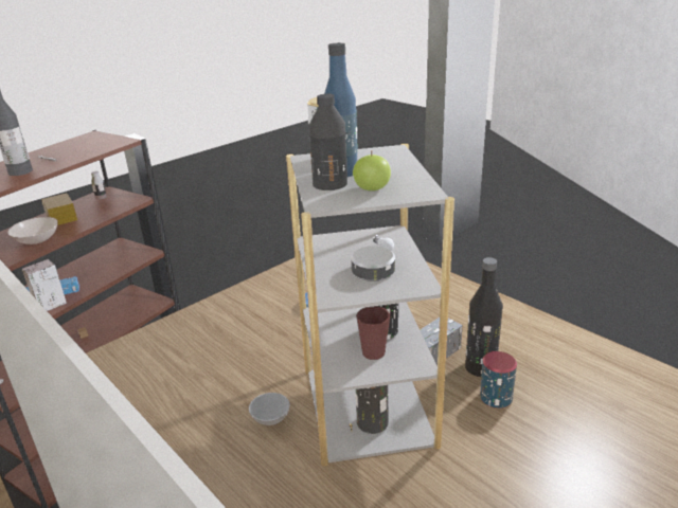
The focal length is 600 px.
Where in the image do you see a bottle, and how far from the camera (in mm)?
[327, 146], 1016 mm

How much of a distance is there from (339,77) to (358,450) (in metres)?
0.751

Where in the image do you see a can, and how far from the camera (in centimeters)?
(498,379), 131.9 centimeters

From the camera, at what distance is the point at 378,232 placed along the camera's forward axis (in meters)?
1.319

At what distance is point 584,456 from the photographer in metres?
1.232

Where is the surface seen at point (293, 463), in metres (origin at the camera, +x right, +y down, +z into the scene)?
(-0.093, 0.434, 1.245)

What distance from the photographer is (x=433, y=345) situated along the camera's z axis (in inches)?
57.47

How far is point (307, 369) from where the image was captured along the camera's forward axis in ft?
4.864

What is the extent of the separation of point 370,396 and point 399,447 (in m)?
0.130

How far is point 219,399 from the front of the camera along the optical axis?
1.424m

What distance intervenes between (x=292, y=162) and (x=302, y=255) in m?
0.192

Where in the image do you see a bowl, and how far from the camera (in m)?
(269, 409), 1.382 m

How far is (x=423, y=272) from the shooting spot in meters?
1.159

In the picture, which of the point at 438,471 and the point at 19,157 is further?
the point at 19,157

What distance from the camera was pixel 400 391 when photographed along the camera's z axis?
1414mm

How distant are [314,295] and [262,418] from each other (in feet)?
1.499

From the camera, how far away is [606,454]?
4.050 ft

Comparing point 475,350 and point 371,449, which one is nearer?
point 371,449

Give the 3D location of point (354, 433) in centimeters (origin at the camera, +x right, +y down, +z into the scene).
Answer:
(3.3, 38.9, 130.1)

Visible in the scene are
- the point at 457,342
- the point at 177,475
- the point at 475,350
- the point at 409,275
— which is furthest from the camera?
the point at 457,342
